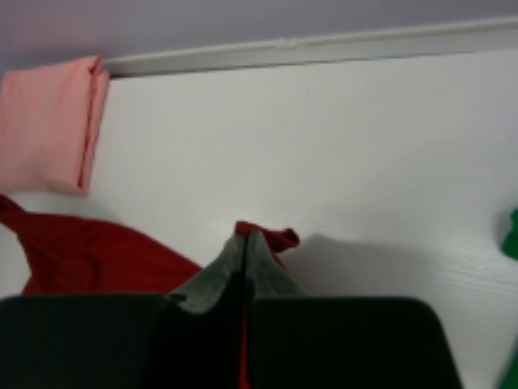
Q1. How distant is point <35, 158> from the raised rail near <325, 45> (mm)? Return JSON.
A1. {"result_mm": 488}

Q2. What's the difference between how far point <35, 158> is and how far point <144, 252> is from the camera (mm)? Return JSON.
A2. {"result_mm": 116}

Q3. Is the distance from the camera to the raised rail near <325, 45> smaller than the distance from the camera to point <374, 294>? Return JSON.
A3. {"result": false}

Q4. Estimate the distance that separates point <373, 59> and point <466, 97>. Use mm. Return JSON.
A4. {"result_mm": 99}

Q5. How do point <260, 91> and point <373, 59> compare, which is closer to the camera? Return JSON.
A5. {"result": "point <373, 59>"}

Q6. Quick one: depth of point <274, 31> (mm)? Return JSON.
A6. {"result_mm": 379}

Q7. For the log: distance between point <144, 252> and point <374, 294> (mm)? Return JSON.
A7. {"result_mm": 281}

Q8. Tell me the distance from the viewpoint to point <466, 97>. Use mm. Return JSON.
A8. {"result_mm": 290}

